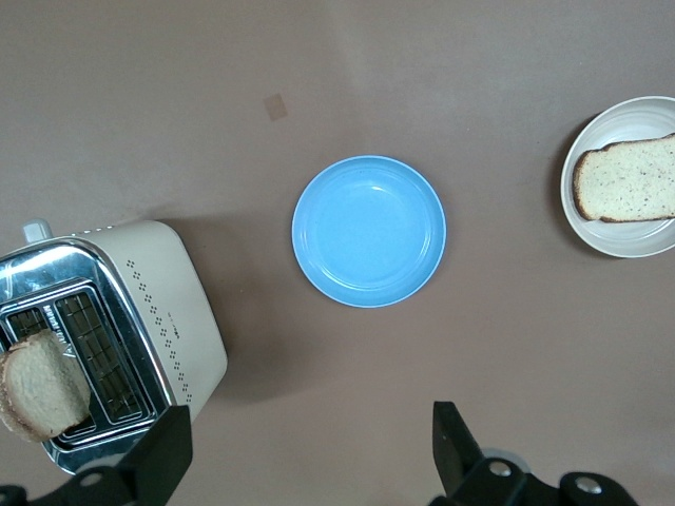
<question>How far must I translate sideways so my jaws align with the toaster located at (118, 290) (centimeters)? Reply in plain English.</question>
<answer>The horizontal offset in the image from the tool tip to the toaster located at (118, 290) is 20.3 centimeters left.</answer>
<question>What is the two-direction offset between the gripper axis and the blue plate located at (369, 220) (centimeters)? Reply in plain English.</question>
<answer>Aligning the claw with the blue plate located at (369, 220) in gripper coordinates takes 4.8 centimeters right and 7.7 centimeters up.</answer>
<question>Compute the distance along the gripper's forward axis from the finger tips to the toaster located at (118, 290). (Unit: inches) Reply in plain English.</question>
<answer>Projected onto the approach axis, the distance from the fingertips to the toaster located at (118, 290) comes to 8.9 inches.</answer>
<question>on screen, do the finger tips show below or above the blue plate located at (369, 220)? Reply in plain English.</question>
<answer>In the image, the finger tips are below the blue plate located at (369, 220).</answer>
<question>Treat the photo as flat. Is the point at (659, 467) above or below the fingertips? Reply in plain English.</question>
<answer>In the photo, the point at (659, 467) is below the fingertips.</answer>
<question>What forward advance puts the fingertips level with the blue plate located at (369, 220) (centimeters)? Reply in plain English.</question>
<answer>Along the tool axis, the blue plate located at (369, 220) sits beyond the tool tip by 38.5 centimeters.</answer>
